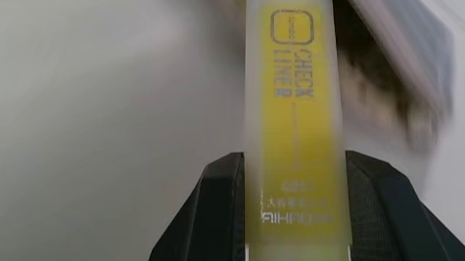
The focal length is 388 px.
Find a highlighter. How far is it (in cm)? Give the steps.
Position in the image: (295, 103)
Edge pixels: (245, 89), (339, 87)
Size in the image = sqrt((339 - 245)**2 + (89 - 87)**2) = 94 px
True size ~ 2.4 cm
Distance = focal length * true size / size in the image = 388 * 2.4 / 94 = 9.9 cm
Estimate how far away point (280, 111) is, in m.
0.10
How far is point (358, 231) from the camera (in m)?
0.08
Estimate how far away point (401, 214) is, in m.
0.07
